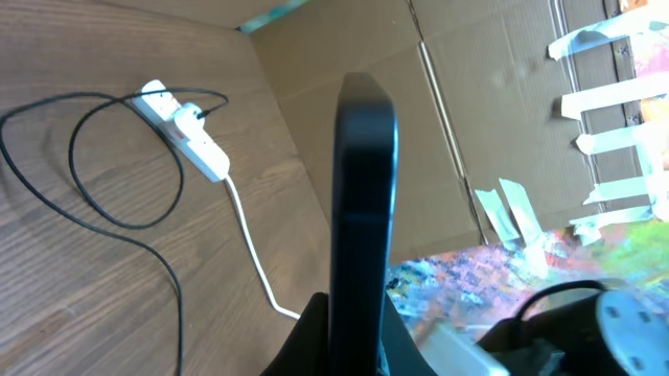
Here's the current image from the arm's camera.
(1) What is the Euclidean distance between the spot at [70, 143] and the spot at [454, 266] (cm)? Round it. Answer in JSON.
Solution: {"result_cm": 100}
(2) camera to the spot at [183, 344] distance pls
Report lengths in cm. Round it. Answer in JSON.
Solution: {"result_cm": 50}
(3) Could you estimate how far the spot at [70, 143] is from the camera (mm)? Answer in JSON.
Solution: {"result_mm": 433}
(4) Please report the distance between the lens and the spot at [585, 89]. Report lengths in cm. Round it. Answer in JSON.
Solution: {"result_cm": 82}
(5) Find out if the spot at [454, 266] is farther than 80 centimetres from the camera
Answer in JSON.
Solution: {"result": true}
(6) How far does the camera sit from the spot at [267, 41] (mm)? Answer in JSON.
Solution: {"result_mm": 978}
